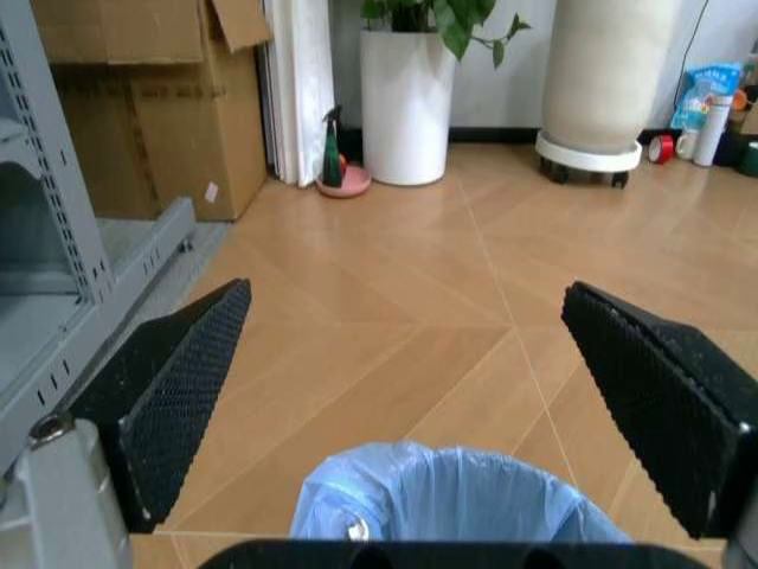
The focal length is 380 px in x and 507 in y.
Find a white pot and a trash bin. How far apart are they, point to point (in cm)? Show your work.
White pot: at (406, 68), depth ~ 131.4 cm
Trash bin: at (404, 491), depth ~ 31.8 cm
Offset in the image plane ~ 69.5 cm
Depth offset = 131.4 - 31.8 = 99.6 cm
Straight-line distance = sqrt(offset in the image plane**2 + depth offset**2) = sqrt(69.5**2 + 99.6**2) = 121.5 cm
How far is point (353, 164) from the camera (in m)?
1.680
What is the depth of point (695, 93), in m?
1.709
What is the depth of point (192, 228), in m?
1.134
